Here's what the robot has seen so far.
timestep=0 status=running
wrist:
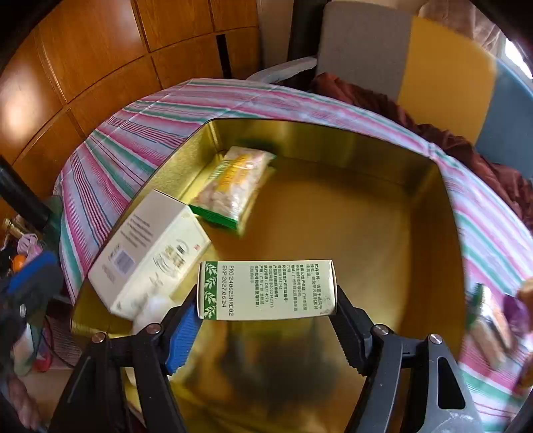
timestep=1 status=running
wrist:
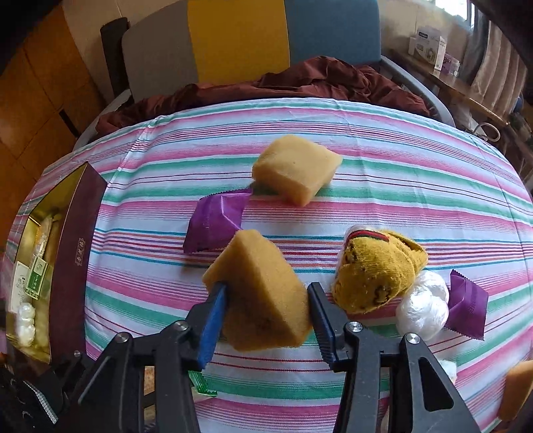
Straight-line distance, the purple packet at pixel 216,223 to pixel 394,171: 0.207 meters.
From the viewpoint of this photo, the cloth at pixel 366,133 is 0.235 meters away.
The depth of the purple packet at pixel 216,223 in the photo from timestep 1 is 0.153 meters.
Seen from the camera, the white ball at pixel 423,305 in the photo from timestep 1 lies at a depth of 0.102 meters.
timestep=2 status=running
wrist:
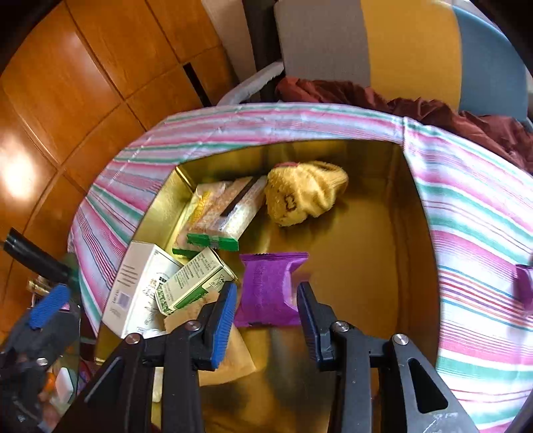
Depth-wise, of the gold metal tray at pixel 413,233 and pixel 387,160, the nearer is the gold metal tray at pixel 413,233.
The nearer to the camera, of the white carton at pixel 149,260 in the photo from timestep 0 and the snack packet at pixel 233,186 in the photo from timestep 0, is the white carton.
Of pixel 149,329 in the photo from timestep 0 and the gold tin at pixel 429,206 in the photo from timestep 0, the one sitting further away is the gold tin at pixel 429,206 in the photo from timestep 0.
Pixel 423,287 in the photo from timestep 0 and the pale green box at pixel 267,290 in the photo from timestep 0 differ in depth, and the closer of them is the pale green box at pixel 267,290 in the photo from timestep 0.
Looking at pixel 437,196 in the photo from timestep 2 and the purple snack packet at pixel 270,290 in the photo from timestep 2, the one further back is pixel 437,196 in the photo from timestep 2.
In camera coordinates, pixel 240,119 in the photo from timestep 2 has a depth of 0.370 meters.
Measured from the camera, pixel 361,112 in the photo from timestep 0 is 0.296 meters away.
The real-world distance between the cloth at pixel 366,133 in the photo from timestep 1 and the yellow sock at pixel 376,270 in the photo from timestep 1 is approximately 0.219 meters.
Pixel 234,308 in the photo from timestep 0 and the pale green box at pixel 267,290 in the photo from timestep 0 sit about 0.018 meters from each other.
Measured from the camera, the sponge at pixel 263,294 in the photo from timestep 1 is 0.103 meters away.
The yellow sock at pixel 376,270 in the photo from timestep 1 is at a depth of 0.106 meters.
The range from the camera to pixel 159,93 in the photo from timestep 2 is 0.702 meters.
